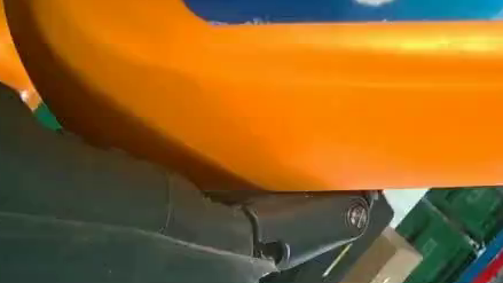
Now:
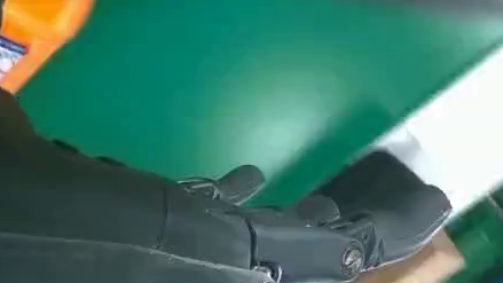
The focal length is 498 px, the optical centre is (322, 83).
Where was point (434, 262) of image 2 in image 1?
[396, 263]
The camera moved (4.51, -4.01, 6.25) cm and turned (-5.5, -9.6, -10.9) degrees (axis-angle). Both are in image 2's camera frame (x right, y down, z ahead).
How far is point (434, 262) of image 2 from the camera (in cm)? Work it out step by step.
Same point in image 1: (396, 263)
Lens distortion: small
With the camera's turn undone = (396, 263) rotated by (5.5, 9.6, 10.9) degrees = (448, 234)
Disparity in y = 234 - 262 = -28 px
Pixels from centre = 234 - 83 = 151 px
Depth = (focal length * move down - pixels from centre * move ahead) / disparity = (498 * (-4.01) - 151 * 6.25) / (-28) = (-1996.98 - 943.75) / (-28) = -2940.73 / (-28) = 105.0 cm
